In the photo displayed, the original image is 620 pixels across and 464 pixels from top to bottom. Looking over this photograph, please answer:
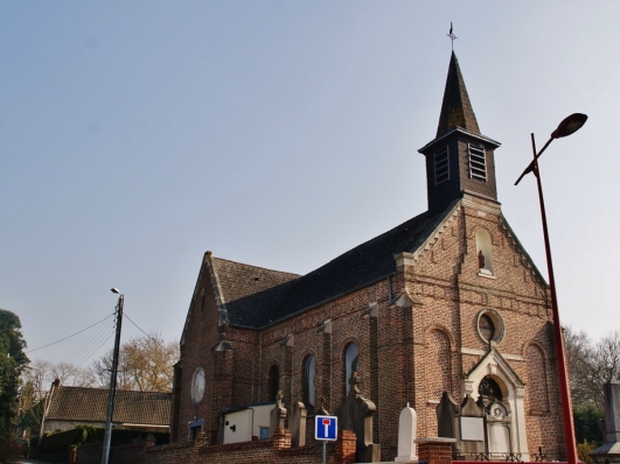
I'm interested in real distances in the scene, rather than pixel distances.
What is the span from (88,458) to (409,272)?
23572mm

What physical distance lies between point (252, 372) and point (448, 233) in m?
12.1

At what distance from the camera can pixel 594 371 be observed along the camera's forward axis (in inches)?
2021

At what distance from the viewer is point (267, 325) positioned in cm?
3190

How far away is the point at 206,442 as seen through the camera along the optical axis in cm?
2456

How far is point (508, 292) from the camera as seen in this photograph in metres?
25.7

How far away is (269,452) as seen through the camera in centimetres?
1935

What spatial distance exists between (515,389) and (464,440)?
6.30m

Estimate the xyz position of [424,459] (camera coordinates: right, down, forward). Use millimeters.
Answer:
(2389, 4773, 14268)

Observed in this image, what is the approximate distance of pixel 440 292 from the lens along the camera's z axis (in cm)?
2398

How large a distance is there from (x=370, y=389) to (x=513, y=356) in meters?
5.45

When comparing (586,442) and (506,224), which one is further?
(586,442)

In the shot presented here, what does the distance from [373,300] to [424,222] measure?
460 cm

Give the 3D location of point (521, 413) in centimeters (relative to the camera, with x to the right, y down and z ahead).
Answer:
(733, 631, 2381)

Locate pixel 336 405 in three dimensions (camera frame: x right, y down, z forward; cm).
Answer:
(103, 665, 2605)

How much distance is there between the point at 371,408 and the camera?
16951mm

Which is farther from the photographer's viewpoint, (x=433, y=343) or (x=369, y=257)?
(x=369, y=257)

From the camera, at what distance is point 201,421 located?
31192mm

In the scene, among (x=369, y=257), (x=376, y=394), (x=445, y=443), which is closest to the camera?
(x=445, y=443)

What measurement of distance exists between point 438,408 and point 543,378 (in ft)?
26.7

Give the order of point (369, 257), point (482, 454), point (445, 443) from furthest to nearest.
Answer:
point (369, 257) > point (482, 454) > point (445, 443)

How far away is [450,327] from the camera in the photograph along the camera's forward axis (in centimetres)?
2368

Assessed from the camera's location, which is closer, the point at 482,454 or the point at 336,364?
the point at 482,454
